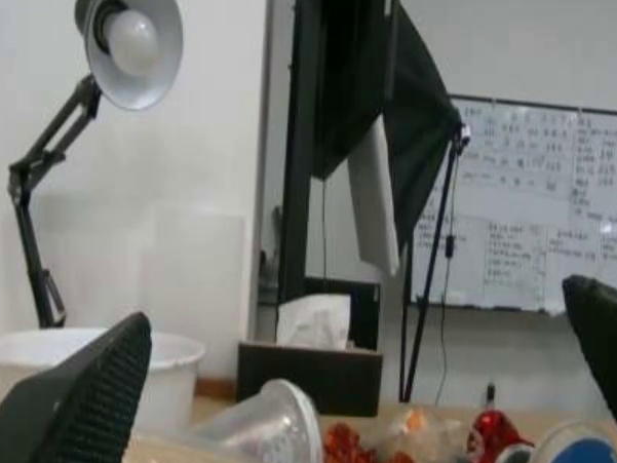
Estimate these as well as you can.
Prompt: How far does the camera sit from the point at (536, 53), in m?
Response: approximately 2.763 m

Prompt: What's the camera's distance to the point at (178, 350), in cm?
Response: approximately 61.8 cm

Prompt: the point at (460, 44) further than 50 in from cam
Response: yes

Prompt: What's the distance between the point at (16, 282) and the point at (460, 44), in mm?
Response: approximately 2470 mm

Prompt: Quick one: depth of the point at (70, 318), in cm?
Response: approximately 83.0 cm

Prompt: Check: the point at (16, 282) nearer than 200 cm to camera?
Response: yes

